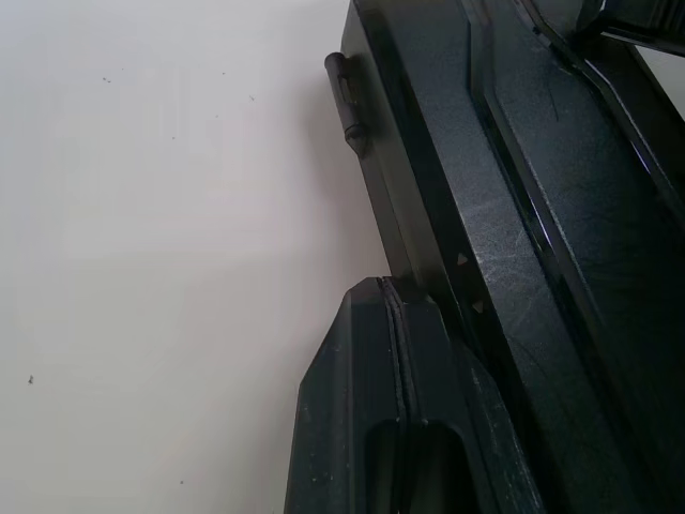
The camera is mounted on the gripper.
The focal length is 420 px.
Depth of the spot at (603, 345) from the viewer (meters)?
0.071 m
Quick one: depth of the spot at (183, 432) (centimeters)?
8.9 cm
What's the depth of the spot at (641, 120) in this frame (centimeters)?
9.5 cm
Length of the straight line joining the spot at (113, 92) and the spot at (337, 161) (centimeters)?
6.8 cm
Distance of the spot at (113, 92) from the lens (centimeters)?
12.1 cm
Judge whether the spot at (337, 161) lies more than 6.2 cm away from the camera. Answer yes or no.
yes
